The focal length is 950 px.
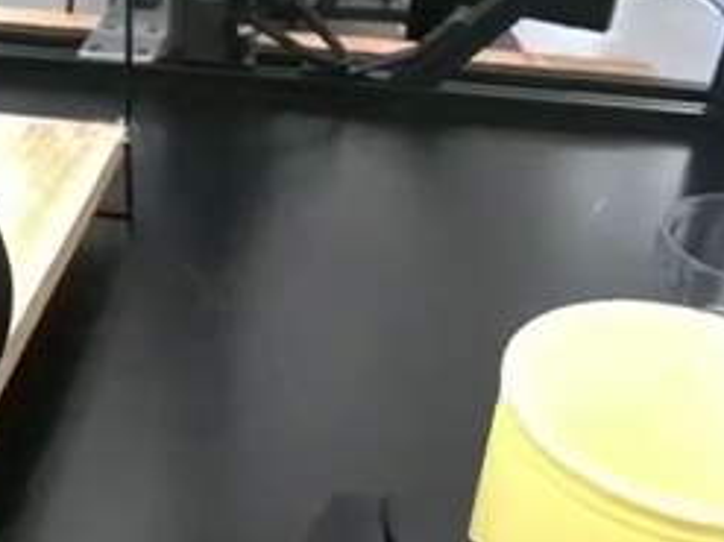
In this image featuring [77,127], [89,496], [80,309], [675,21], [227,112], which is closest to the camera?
[89,496]

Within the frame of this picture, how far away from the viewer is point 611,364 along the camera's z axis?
0.783ft

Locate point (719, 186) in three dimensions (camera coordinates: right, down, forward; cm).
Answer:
(22.1, -5.1, 61.7)

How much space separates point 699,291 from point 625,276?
6.84 inches

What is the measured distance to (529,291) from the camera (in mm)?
469

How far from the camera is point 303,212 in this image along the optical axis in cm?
51.6

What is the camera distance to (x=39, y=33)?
26.91 inches

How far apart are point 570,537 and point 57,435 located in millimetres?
200

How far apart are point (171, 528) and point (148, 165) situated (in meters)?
0.294

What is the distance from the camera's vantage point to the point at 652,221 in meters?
0.560

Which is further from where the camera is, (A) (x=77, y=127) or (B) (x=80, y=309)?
(A) (x=77, y=127)

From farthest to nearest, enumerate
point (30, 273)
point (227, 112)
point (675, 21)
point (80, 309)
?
1. point (675, 21)
2. point (227, 112)
3. point (80, 309)
4. point (30, 273)

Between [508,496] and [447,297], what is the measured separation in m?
0.238

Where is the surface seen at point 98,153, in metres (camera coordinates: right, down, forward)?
(-0.124, -0.054, 0.445)

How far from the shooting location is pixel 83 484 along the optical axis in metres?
0.311

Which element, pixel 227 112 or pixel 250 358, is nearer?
pixel 250 358

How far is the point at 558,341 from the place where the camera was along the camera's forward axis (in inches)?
9.22

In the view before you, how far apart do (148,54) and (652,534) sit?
0.546 m

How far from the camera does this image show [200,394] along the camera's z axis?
1.196ft

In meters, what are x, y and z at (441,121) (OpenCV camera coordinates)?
(0.052, -0.099, 0.664)

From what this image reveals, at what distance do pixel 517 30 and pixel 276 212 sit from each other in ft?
1.441

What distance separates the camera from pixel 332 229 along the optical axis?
502mm

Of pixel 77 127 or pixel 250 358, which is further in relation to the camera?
pixel 77 127
